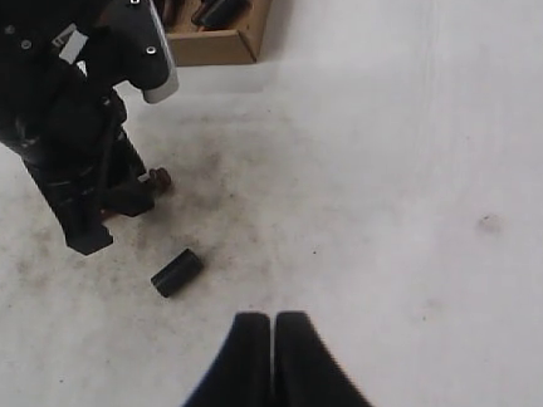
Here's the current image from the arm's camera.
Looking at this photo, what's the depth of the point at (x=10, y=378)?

approximately 448 mm

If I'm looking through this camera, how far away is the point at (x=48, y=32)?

approximately 292 mm

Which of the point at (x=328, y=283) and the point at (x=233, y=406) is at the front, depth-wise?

the point at (x=233, y=406)

